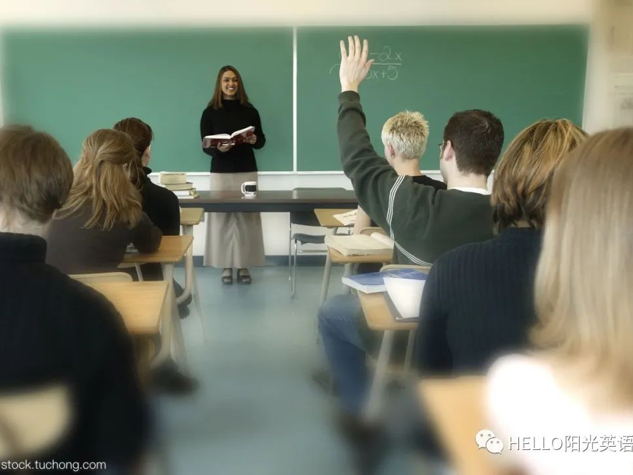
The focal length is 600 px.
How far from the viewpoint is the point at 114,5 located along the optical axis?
15.4ft

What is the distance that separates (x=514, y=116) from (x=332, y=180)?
1.60m

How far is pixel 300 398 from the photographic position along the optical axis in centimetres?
270

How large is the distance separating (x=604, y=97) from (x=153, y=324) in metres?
4.65

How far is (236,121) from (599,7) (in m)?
3.06

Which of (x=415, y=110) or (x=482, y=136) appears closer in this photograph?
(x=482, y=136)

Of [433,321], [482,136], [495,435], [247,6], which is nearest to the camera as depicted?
[495,435]

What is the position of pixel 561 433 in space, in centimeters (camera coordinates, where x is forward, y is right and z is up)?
(78, 32, -25)

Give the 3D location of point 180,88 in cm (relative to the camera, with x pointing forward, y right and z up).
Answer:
(483, -110, 121)

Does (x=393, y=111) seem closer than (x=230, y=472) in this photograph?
No

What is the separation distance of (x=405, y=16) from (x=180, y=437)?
3799 mm

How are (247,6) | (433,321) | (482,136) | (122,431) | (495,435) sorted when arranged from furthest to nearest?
(247,6) > (482,136) > (433,321) > (122,431) > (495,435)

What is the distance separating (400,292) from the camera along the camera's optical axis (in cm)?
170

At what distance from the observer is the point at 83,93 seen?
4802mm

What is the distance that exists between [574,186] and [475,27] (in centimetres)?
447

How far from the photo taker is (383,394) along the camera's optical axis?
216 cm

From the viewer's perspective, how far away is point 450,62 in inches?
193

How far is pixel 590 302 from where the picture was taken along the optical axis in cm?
78

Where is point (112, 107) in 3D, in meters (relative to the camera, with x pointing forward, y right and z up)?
(4.83, -1.67, 1.06)

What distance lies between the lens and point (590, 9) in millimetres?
4869

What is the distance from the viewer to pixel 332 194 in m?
4.27

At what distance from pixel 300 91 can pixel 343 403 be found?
306 centimetres

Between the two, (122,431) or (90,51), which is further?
(90,51)
